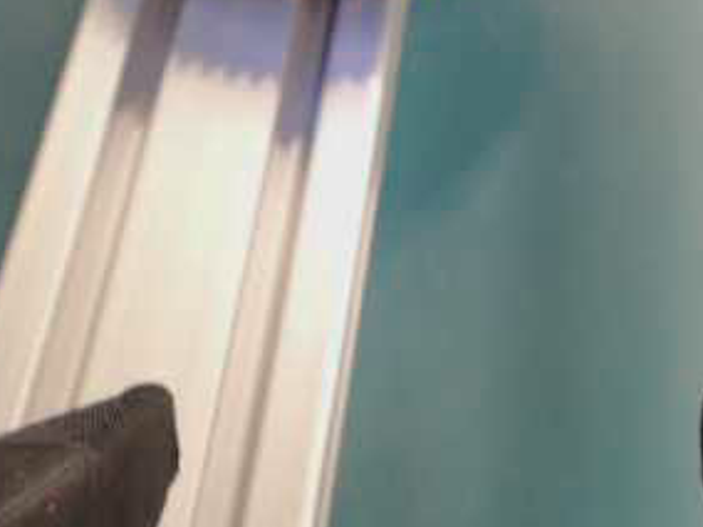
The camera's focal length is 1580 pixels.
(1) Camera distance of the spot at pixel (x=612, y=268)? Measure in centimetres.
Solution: 32.4 cm
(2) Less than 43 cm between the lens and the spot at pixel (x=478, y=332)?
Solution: yes
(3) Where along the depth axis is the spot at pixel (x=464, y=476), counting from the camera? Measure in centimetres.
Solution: 29.1 cm
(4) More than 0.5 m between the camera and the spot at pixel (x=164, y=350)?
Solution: no
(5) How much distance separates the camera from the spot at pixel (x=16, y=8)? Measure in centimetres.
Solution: 37.2 cm
